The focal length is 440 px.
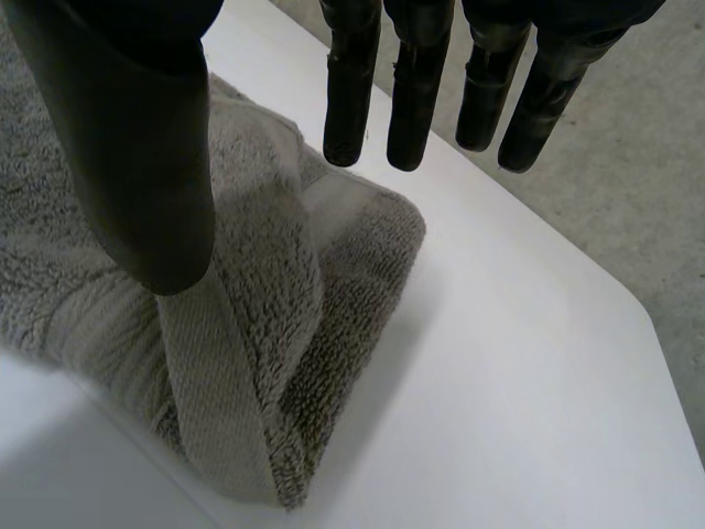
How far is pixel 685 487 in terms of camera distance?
29.0cm

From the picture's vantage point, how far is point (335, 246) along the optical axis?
21.8cm

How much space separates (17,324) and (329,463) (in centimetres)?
11.6

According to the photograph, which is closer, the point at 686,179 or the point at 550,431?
the point at 550,431

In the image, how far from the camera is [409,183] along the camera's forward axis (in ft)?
1.354

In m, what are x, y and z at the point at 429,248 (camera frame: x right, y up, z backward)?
(0.061, 0.009, -0.332)

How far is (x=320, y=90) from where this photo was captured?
18.09 inches

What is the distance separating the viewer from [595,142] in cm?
52.0

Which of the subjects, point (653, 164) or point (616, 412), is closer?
point (616, 412)

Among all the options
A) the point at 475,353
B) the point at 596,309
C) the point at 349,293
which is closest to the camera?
the point at 349,293

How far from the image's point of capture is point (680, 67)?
1.516 feet

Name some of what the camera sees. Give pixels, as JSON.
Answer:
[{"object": "towel", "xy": [277, 332]}]

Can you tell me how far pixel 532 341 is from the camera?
309 millimetres

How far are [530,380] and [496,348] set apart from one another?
0.028 m

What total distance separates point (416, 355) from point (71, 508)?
16.2 centimetres

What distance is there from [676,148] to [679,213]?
76mm

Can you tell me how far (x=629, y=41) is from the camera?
0.472 metres

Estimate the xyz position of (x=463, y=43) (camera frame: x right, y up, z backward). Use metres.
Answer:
(0.144, 0.273, -0.542)
